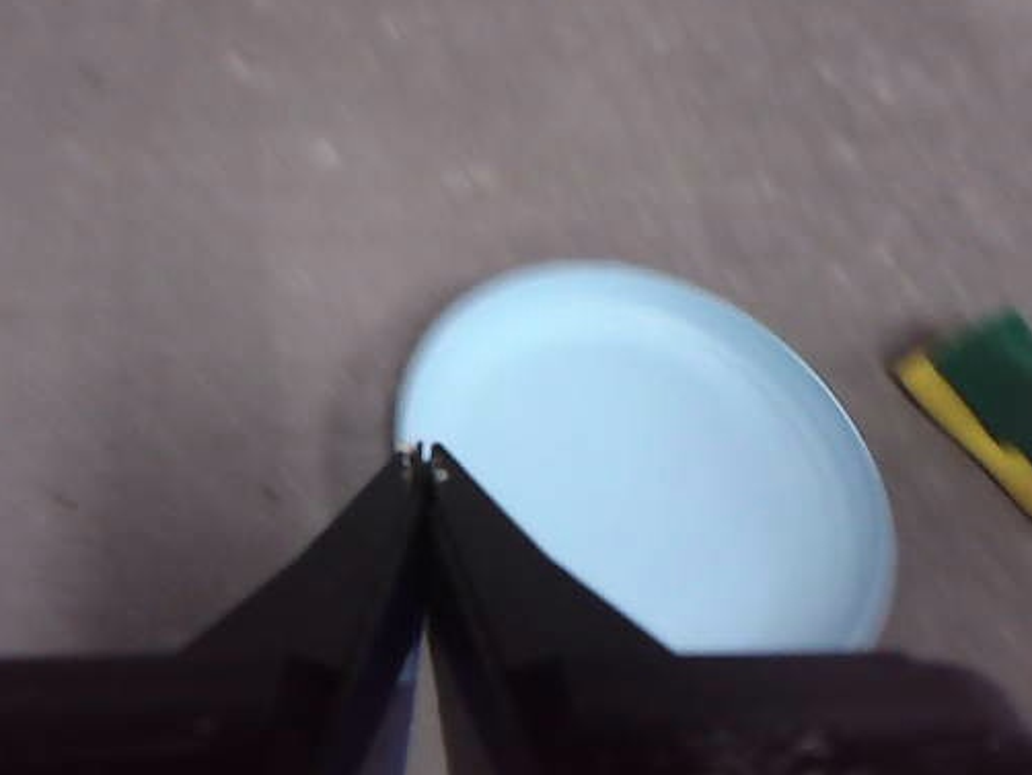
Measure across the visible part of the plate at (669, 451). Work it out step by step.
Actual span ≈ 21.0 cm
Edges: (464, 296), (885, 615)
Apparent span = √((885 - 464)² + (615 - 296)²) = 528 px
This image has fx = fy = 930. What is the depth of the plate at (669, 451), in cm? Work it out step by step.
Distance from the camera = focal length × actual span / apparent span = 930 × 21.0 / 528 = 37.0 cm
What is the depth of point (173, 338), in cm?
39.7
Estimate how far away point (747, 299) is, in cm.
48.3
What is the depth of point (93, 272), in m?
0.411
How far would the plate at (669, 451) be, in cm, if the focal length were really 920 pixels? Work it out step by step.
Distance from the camera = focal length × actual span / apparent span = 920 × 21.0 / 528 = 36.6 cm
